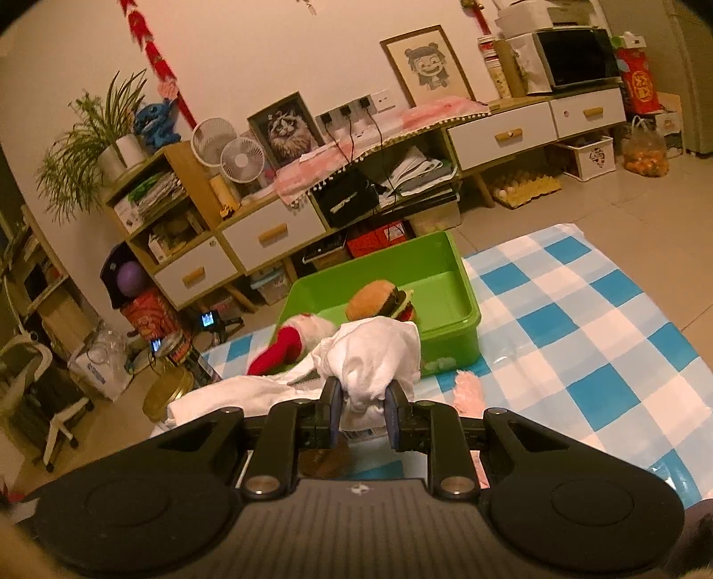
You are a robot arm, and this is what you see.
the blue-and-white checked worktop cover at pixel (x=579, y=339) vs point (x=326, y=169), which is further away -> point (x=326, y=169)
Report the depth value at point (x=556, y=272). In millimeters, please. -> 374
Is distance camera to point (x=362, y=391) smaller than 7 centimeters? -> Nope.
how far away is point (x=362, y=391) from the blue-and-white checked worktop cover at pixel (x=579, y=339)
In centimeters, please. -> 27.0
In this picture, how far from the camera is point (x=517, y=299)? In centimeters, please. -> 37.2
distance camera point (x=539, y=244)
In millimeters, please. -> 435
